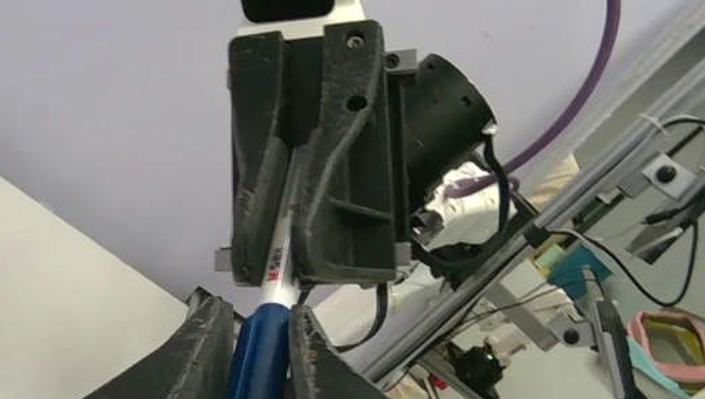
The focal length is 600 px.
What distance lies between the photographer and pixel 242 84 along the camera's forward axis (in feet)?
0.749

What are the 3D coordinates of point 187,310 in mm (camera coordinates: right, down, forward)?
(-238, 160, 823)

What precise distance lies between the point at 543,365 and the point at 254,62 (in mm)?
2600

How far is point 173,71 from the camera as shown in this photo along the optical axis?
0.763 m

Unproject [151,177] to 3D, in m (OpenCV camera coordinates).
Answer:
(-0.282, -0.031, 0.808)

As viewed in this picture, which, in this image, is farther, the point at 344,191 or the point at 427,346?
the point at 427,346

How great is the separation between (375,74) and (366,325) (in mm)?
412

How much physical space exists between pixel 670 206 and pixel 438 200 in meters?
0.492

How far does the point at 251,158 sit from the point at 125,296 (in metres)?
0.615

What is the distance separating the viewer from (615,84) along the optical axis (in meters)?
0.878

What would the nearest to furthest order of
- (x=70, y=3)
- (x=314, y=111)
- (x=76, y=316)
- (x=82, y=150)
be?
(x=314, y=111)
(x=76, y=316)
(x=70, y=3)
(x=82, y=150)

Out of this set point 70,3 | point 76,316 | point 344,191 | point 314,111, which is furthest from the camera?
point 70,3

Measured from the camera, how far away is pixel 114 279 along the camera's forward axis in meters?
0.747

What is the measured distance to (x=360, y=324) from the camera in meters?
0.590

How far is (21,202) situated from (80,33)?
0.229 meters

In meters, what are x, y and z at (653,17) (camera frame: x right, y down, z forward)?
(0.393, -0.238, 0.856)

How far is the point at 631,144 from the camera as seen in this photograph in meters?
0.824

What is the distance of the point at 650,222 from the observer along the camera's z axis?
81.2 centimetres

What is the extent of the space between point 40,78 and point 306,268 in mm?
726

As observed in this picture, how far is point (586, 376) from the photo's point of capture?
2.438 m

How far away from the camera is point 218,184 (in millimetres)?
825

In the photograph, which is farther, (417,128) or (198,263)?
(198,263)

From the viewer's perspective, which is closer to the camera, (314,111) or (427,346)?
(314,111)
